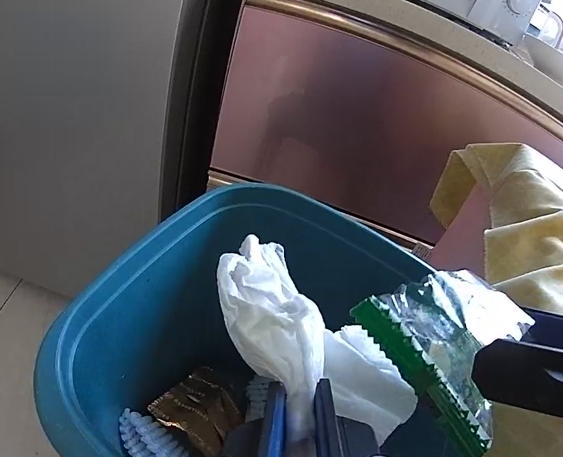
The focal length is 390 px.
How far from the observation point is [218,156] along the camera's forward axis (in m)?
0.653

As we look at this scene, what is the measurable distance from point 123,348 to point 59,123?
0.506m

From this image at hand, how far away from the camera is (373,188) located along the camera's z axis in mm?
631

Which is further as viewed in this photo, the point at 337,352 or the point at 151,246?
the point at 151,246

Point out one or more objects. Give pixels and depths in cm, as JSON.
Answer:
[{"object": "blue bin", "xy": [94, 341], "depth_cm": 16.4}, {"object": "white tissue", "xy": [269, 310], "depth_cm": 12.4}]

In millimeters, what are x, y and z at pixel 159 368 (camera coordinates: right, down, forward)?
(-90, 98, 255)

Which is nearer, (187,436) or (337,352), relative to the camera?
(337,352)

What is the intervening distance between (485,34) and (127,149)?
2.232 feet

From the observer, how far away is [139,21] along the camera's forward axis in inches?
16.93

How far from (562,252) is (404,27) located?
0.392 metres

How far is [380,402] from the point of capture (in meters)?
0.120

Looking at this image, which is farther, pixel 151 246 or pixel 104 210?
pixel 104 210

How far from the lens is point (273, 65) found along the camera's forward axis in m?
0.537

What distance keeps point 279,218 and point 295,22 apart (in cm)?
37.5

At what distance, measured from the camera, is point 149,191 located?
60.2cm

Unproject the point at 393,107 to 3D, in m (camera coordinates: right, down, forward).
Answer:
(0.161, -0.184, 0.538)

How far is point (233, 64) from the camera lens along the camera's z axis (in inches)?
21.51

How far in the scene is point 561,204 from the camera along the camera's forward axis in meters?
0.233
